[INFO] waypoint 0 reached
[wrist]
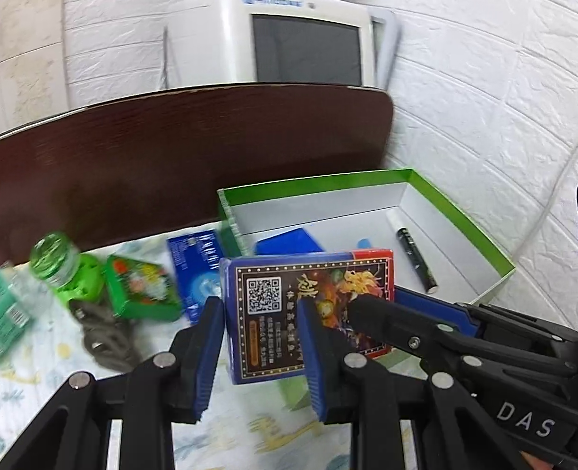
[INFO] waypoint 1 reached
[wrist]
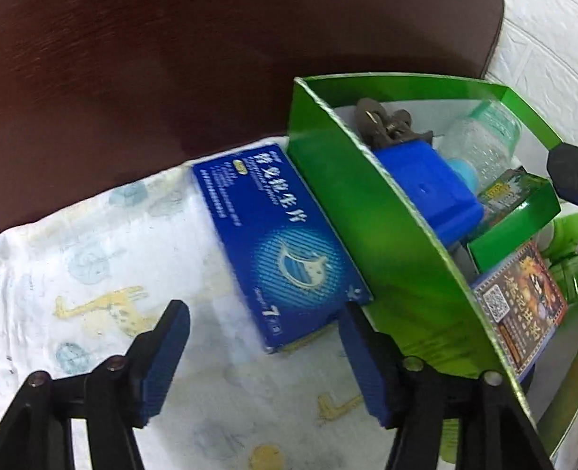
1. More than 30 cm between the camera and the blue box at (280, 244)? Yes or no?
no
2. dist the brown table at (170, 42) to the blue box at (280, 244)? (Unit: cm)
11.7
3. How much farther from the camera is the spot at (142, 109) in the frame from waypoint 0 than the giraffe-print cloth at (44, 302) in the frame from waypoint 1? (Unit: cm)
8.2
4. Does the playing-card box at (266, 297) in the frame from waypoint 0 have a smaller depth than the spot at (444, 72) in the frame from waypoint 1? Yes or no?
yes
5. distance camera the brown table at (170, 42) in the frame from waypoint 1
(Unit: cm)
10.7
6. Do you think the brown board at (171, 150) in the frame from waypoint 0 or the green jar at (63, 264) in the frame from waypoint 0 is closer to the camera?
green jar
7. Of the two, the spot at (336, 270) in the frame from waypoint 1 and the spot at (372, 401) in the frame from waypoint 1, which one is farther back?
spot at (336, 270) in the frame from waypoint 1
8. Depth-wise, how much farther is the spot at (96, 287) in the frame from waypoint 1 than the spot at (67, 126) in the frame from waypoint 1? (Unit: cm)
2.3
